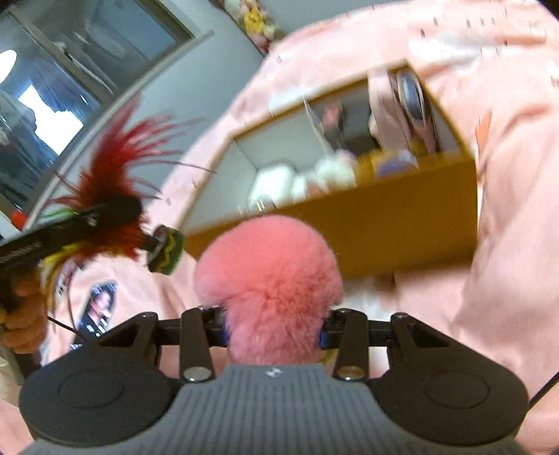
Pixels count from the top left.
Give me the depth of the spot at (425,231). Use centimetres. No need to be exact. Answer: The depth is 19 centimetres.
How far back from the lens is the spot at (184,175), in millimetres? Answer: I'd estimate 665 millimetres.
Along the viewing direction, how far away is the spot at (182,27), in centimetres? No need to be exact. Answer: Looks like 140 centimetres.
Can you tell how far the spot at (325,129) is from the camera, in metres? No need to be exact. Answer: It's about 0.31 metres away.
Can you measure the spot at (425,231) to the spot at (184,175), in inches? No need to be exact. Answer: Around 25 inches.
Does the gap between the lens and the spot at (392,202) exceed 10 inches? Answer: Nope.
